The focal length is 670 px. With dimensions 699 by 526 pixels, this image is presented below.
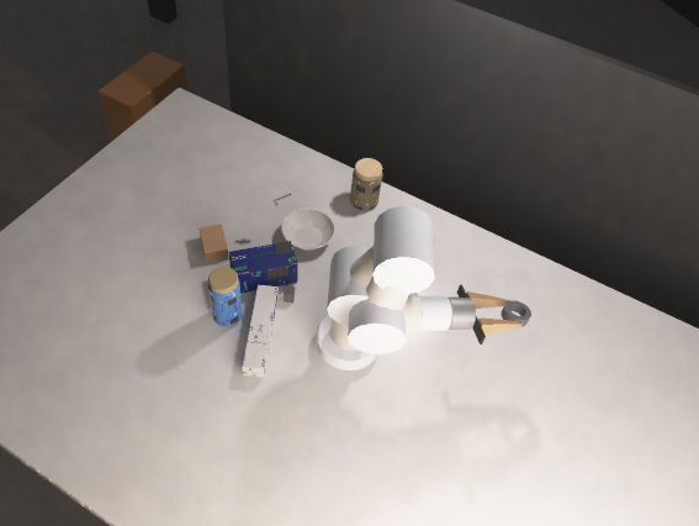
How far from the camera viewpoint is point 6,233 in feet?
4.841

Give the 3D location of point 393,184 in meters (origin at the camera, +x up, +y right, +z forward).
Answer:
(0.233, 0.132, 2.002)

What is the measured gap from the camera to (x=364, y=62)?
1.750 m

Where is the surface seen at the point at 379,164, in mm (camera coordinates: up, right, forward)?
(225, 68, 1543)

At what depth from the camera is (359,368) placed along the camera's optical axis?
133.4cm

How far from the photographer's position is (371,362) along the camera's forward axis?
134.7 centimetres

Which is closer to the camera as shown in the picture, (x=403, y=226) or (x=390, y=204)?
(x=403, y=226)

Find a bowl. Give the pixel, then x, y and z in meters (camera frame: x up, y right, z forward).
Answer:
[308,229], at (0.079, -0.095, 1.552)

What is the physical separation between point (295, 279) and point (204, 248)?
0.694 feet

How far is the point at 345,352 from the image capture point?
4.336 feet

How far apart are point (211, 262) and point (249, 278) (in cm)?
12.8

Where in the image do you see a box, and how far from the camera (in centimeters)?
(260, 331), 133.5 centimeters

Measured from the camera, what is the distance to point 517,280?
1.513 m

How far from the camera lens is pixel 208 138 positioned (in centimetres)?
171.7

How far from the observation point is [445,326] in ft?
3.943

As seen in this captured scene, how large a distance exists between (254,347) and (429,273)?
415mm

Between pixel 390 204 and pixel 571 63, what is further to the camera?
pixel 390 204

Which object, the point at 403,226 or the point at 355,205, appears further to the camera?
the point at 355,205

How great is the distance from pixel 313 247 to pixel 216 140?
0.435 meters
